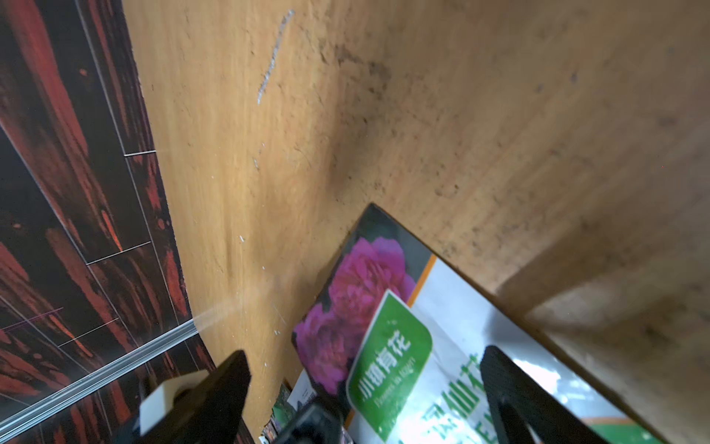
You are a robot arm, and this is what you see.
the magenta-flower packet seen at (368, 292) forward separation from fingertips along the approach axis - 4.6 cm
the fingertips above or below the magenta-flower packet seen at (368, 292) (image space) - below
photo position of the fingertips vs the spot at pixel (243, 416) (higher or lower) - higher
